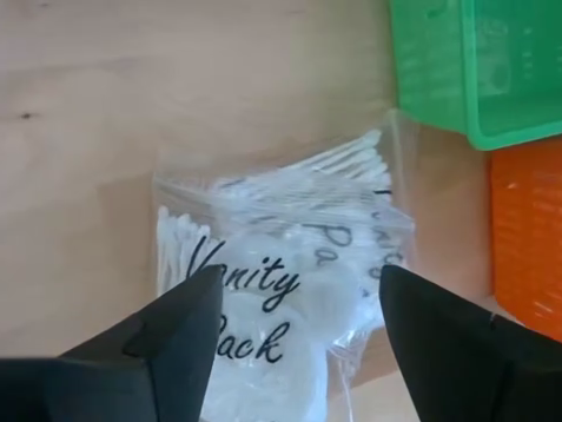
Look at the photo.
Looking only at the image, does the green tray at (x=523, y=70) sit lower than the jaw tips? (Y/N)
N

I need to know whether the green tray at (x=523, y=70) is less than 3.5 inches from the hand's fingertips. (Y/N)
N

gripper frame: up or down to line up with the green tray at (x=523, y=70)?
up

